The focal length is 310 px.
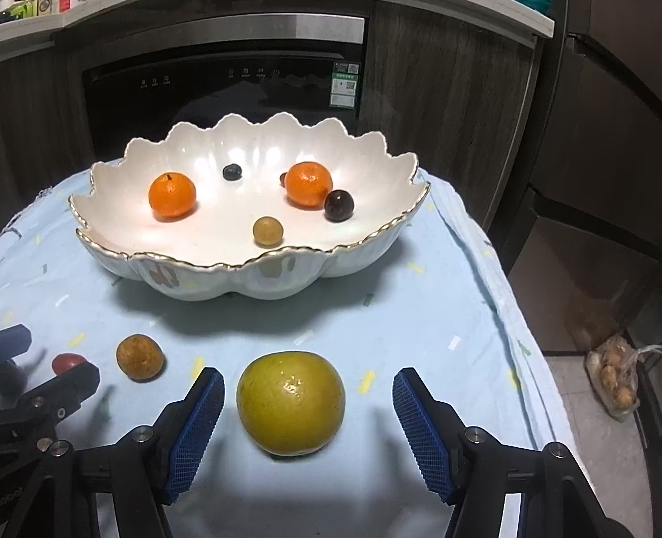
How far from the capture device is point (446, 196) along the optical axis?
339 millimetres

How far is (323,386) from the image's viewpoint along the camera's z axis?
0.114 m

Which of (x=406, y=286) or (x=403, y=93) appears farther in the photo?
(x=403, y=93)

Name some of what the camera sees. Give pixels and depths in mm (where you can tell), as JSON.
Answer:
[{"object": "dark oven", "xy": [232, 87], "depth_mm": 476}, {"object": "pale blue tablecloth", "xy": [430, 323], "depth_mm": 198}, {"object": "bag", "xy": [616, 379]}]

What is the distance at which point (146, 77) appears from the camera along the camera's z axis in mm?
443

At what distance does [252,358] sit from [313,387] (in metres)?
0.066

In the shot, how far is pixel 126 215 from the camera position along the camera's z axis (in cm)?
23.0

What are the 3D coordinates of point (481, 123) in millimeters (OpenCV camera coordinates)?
(287, -276, 498)

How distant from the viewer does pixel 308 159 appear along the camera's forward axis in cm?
33.2

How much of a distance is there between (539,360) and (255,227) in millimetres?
228

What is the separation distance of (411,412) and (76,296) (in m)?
0.242

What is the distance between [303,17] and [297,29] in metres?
0.023

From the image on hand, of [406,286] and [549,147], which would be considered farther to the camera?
[549,147]

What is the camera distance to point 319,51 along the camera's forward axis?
0.436 metres

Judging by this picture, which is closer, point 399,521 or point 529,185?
point 399,521

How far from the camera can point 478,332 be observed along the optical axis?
193 millimetres

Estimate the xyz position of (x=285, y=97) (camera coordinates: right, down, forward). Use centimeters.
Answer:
(-7.5, -30.5, 49.2)

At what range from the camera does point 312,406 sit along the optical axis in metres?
0.109
